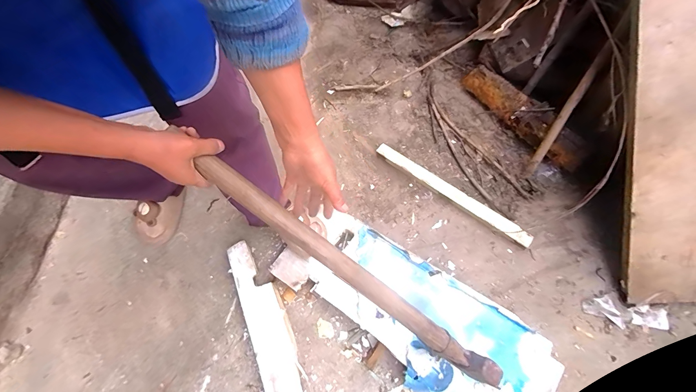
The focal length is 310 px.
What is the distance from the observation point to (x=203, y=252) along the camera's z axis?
33.52 inches

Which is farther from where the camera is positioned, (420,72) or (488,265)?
(420,72)

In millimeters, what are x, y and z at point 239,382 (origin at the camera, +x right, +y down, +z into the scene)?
(-244, 420, 707)

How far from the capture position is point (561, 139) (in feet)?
2.864

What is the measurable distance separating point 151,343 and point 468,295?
749 mm

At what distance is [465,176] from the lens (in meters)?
0.913

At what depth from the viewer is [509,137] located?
3.198ft

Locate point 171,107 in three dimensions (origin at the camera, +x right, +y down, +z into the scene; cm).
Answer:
(-26.3, -13.2, 46.6)

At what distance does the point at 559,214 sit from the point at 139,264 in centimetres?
113.5

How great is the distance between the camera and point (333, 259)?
46.2cm

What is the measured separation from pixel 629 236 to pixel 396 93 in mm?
748

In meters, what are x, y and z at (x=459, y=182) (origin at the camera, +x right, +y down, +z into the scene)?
(0.321, -0.038, 0.905)

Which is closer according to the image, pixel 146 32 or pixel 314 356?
pixel 146 32

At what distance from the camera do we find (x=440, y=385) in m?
0.625

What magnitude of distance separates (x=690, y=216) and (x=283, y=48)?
2.906 ft

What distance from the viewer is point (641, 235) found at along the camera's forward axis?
27.28 inches

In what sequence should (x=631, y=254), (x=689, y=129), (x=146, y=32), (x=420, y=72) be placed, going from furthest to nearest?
(x=420, y=72)
(x=631, y=254)
(x=689, y=129)
(x=146, y=32)

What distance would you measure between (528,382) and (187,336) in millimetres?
745

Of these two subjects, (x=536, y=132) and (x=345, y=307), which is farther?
(x=536, y=132)

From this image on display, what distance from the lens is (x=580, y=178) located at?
33.68 inches

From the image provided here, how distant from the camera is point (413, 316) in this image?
0.491 meters

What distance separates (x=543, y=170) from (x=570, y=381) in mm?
538

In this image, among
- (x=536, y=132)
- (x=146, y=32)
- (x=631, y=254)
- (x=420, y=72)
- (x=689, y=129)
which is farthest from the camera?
(x=420, y=72)
